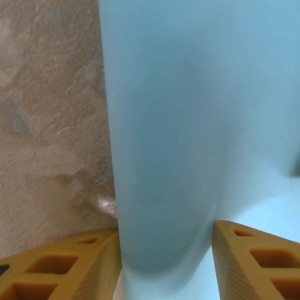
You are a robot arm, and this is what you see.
Input: alignment move for the sheet @ (215, 80)?
(A) 15 millimeters right, 55 millimeters down
(B) 15 millimeters right, 55 millimeters up
Output: (B) 15 millimeters right, 55 millimeters up
